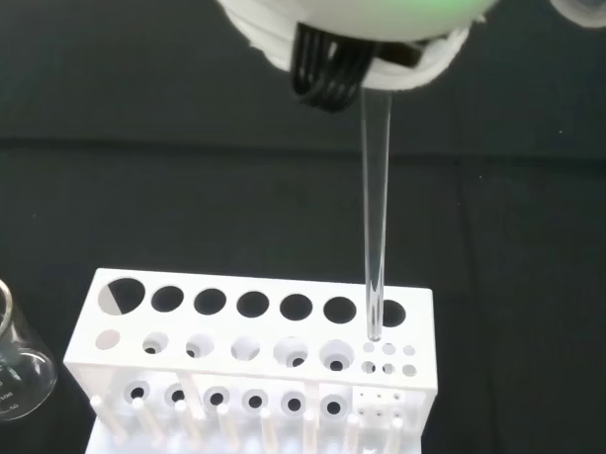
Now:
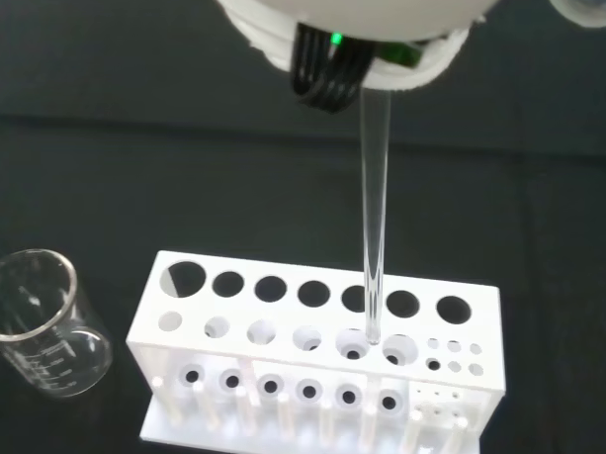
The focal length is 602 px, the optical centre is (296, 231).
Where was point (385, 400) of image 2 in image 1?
[329, 405]
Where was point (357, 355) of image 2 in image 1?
[301, 362]
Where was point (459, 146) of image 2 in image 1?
[399, 153]
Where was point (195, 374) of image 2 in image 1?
[140, 390]
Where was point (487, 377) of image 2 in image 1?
[420, 377]
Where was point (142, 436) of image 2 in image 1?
out of view
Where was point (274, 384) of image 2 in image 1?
[220, 396]
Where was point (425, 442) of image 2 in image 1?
[368, 444]
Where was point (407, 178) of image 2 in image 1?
[350, 186]
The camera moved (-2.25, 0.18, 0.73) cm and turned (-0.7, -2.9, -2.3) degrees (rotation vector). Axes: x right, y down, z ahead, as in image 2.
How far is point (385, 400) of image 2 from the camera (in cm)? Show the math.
In image 1: (329, 405)
Lens distortion: small
Without the rotation = (329, 405) rotated by (0.7, 2.9, 2.3) degrees = (353, 399)
Shift in x = 353 - 385 = -32 px
Pixels from centre = 353 - 296 = 57 px
Depth = (focal length * move right - pixels from centre * move ahead) / shift = (602 * (-2.25) - 57 * 0.73) / (-32) = (-1354.5 - 41.61) / (-32) = -1396.11 / (-32) = 43.6 cm
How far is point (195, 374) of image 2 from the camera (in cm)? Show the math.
In image 1: (140, 390)
Lens distortion: small
Without the rotation = (140, 390) rotated by (0.7, 2.9, 2.3) degrees = (167, 375)
Shift in x = 167 - 195 = -28 px
Pixels from centre = 167 - 296 = -129 px
Depth = (focal length * move right - pixels from centre * move ahead) / shift = (602 * (-2.25) - (-129) * 0.73) / (-28) = (-1354.5 - (-94.17)) / (-28) = -1260.33 / (-28) = 45.0 cm
